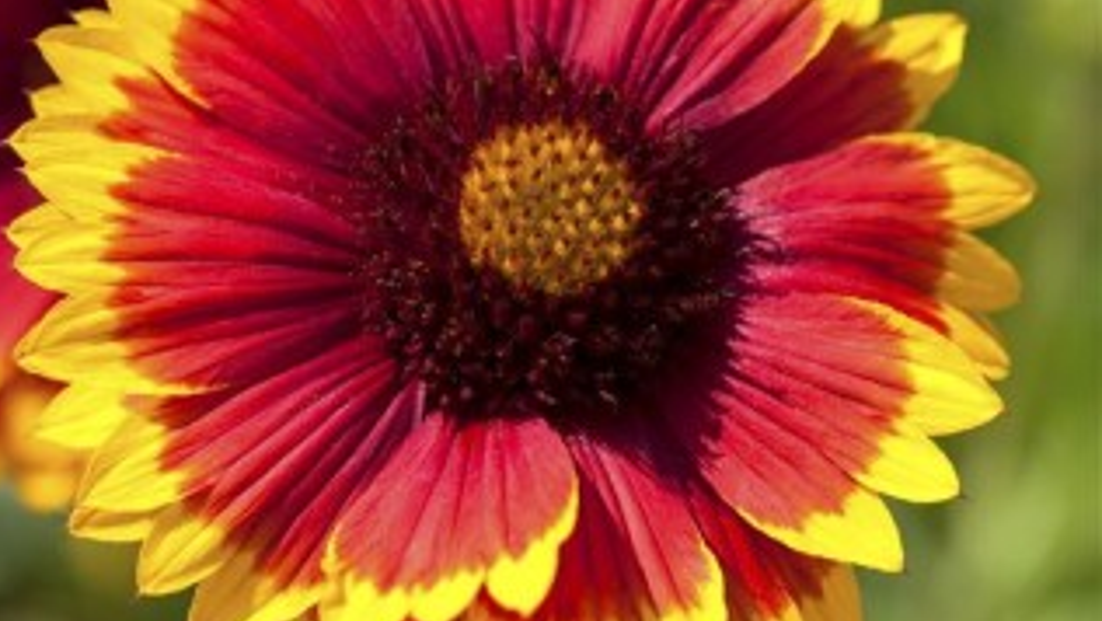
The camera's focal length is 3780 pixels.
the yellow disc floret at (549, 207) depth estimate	27 cm
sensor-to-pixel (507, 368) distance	27 cm
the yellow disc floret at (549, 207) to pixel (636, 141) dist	1 cm
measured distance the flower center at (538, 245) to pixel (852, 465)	3 cm
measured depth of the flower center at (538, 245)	27 cm
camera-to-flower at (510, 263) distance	27 cm
